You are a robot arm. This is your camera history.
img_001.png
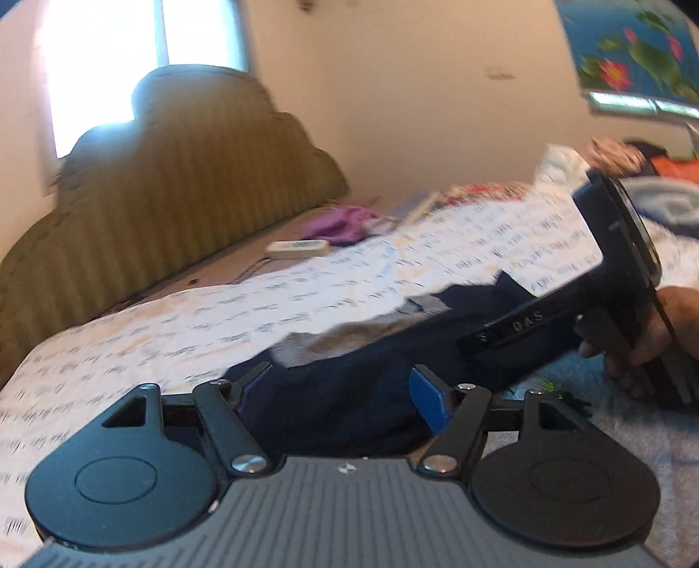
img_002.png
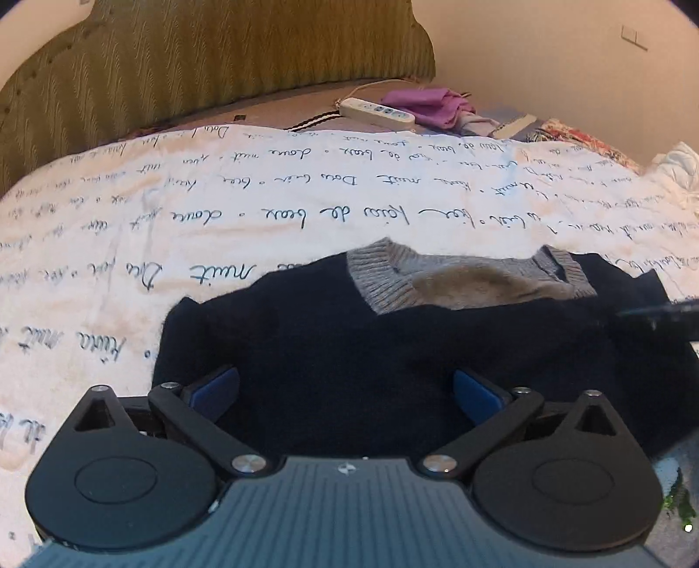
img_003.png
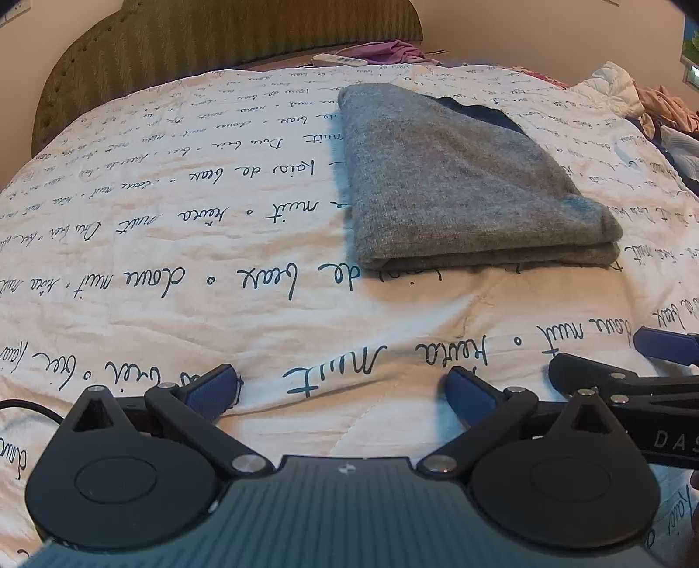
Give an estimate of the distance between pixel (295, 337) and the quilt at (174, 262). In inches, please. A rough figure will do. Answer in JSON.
{"estimate_in": 4}

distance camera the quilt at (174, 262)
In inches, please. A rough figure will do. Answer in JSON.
{"estimate_in": 7}

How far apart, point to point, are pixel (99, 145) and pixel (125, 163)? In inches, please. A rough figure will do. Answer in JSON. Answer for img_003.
{"estimate_in": 6}

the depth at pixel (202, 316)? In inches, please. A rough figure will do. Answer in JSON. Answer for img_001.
{"estimate_in": 18}

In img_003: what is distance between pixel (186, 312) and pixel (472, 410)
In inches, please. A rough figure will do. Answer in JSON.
{"estimate_in": 6}

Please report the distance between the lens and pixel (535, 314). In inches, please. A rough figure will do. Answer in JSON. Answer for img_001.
{"estimate_in": 8}

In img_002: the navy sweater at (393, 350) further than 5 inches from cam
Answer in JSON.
{"estimate": true}

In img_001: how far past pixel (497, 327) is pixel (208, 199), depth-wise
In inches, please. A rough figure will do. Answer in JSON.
{"estimate_in": 34}

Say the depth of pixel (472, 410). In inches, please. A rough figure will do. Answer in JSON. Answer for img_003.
{"estimate_in": 4}

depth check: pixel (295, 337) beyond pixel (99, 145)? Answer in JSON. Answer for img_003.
{"estimate": false}

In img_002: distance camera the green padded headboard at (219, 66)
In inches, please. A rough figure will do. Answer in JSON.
{"estimate_in": 26}

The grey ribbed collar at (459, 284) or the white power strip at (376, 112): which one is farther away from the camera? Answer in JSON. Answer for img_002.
{"estimate": "white power strip"}

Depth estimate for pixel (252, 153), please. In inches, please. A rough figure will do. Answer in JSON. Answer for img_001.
{"estimate_in": 50}

